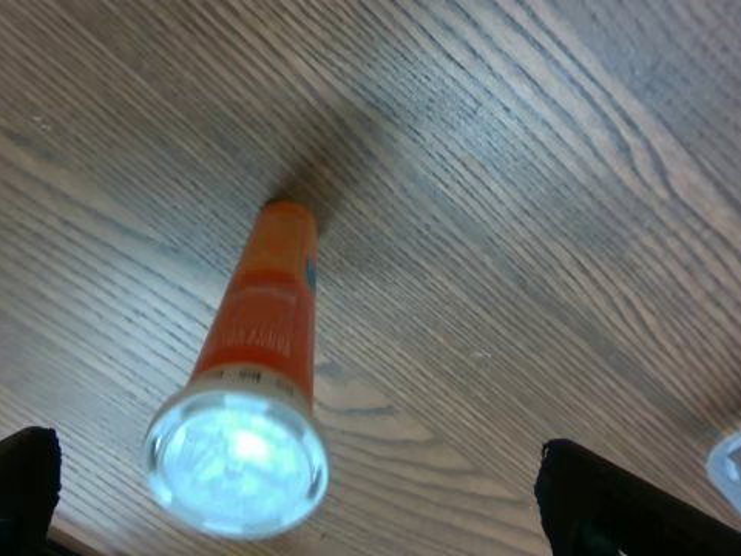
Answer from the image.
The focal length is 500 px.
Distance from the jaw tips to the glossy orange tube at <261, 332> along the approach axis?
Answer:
Around 0.8 in forward.
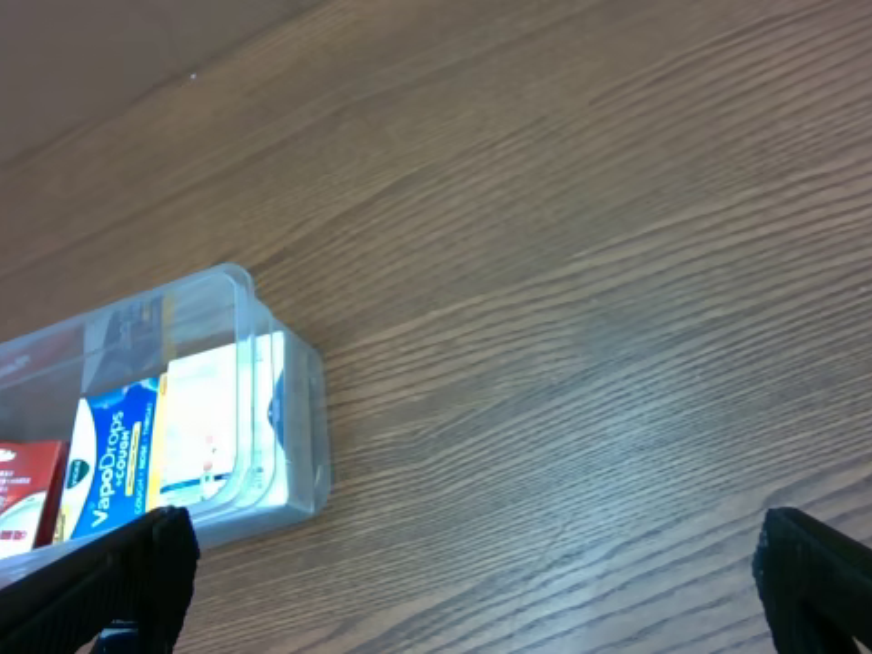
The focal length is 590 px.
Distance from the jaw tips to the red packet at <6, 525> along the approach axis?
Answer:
Around 8.4 in forward.
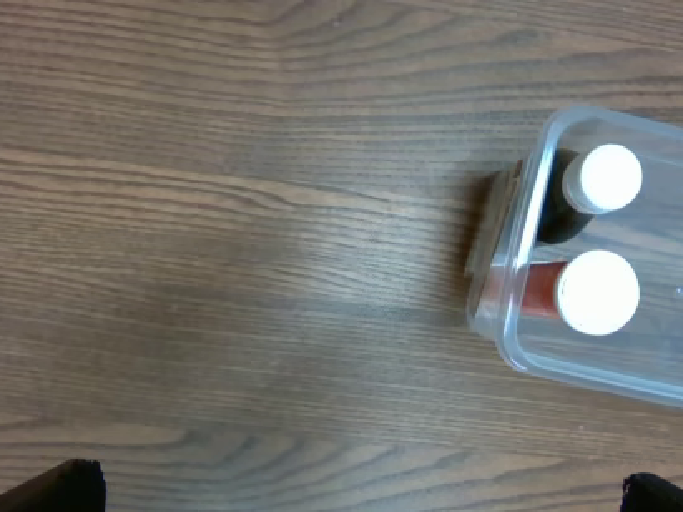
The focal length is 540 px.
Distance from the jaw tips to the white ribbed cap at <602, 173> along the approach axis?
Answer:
Around 6.6 in forward.
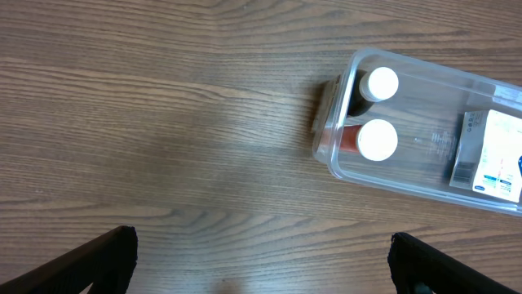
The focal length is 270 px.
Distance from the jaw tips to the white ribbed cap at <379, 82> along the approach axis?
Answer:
Around 6.7 in forward.
